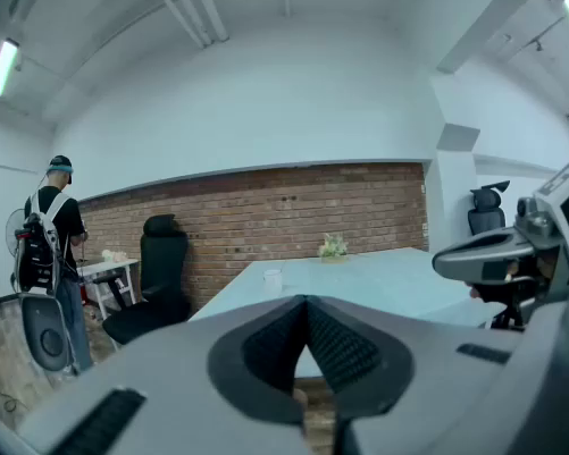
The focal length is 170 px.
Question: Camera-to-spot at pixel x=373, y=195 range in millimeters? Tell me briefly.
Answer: Roughly 1144 mm from the viewpoint.

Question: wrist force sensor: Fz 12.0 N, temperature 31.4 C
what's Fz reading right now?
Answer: Fz is reading 12.0 N.

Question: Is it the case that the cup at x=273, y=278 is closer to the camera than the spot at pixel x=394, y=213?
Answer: yes

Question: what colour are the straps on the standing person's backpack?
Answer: White

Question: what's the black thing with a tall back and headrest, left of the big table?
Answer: An office chair

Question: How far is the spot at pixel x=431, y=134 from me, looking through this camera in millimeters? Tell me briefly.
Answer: 882 mm.

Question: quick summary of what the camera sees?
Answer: A fisheye view from a gripper of a white-walled room with a brick section, a pale table with a plant on it, black office chairs, and a person standing at the left wearing a backpack rig.

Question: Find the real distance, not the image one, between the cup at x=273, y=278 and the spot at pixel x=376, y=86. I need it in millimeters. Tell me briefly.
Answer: 1486 mm

